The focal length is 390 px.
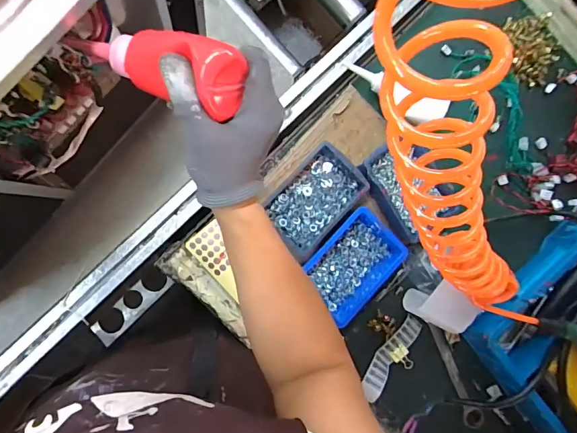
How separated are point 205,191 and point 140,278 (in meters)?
0.382

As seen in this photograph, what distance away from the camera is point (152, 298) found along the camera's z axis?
24.51 inches

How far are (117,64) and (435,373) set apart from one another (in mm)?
613

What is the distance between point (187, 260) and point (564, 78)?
67.5 cm

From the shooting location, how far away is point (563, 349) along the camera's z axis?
580mm

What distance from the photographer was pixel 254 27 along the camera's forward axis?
1.962ft

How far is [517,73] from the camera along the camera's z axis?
0.658 meters

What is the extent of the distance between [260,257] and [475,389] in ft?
1.723

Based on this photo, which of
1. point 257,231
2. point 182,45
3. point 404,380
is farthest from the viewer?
point 404,380

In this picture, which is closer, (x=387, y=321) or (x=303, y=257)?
(x=303, y=257)

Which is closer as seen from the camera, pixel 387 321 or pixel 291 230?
pixel 291 230

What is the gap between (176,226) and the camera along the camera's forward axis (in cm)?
57.6

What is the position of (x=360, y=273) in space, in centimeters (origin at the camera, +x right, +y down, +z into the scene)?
(10.6, 8.4, 59.5)

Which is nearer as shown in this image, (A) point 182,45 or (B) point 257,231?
(A) point 182,45

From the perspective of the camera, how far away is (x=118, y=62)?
276 mm

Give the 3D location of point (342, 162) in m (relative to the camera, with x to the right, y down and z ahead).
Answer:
(0.076, -0.078, 0.561)

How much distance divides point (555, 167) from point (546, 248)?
0.431ft

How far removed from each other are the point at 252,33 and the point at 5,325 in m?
0.549

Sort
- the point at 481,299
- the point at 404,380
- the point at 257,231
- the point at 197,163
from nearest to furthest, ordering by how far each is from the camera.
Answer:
the point at 197,163
the point at 257,231
the point at 481,299
the point at 404,380

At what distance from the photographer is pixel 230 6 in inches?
23.12

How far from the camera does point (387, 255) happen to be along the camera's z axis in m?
0.592

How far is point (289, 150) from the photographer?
0.586 metres

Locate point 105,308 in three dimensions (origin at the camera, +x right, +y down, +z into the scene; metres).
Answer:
(-0.285, 0.142, 0.614)
